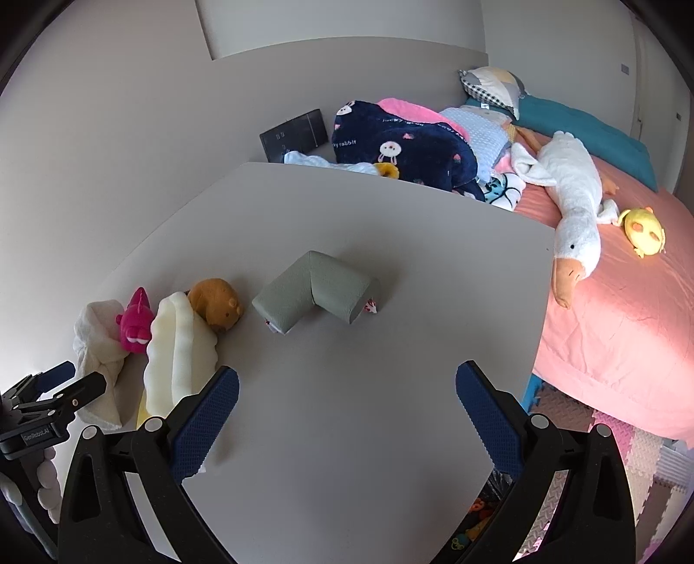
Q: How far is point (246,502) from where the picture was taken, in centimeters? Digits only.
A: 10.8
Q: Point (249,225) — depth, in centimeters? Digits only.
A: 27.7
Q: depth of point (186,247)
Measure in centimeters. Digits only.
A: 28.0
